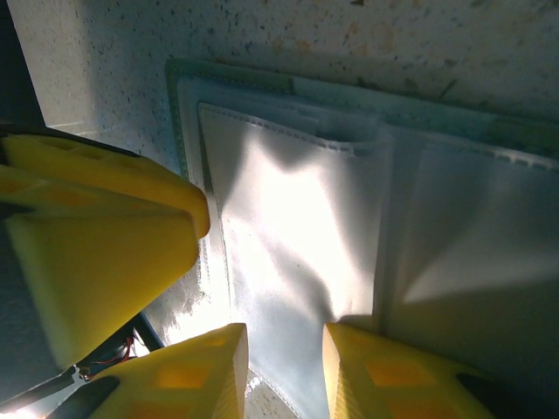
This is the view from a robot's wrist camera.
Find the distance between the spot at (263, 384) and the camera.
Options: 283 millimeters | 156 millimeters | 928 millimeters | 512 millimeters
156 millimeters
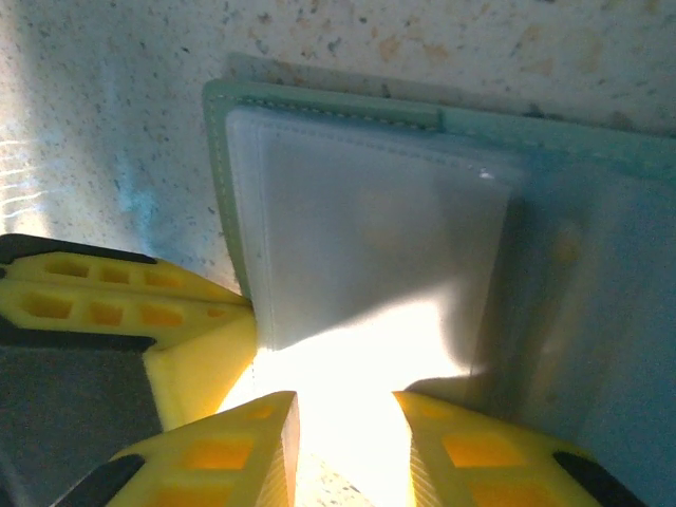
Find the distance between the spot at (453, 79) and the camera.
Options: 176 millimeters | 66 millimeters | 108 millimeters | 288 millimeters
66 millimeters
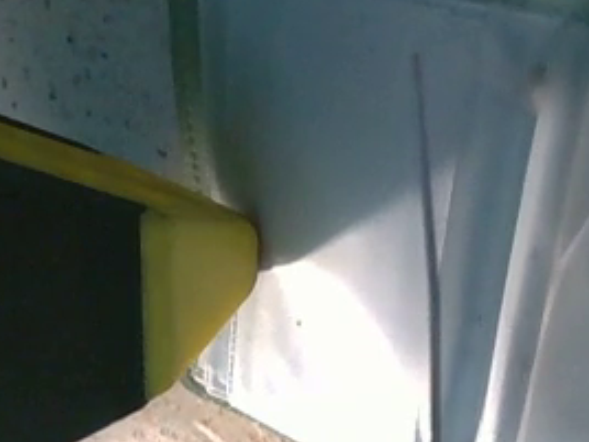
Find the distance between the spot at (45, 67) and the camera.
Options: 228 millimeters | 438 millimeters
228 millimeters
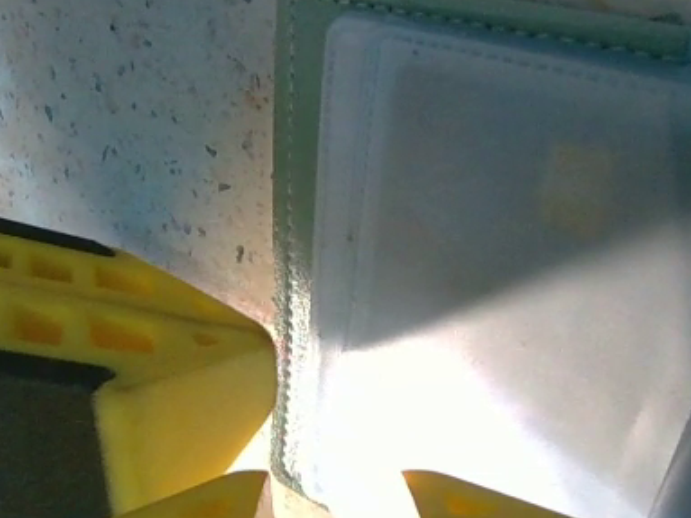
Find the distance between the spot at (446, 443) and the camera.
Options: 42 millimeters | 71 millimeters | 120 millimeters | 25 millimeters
120 millimeters
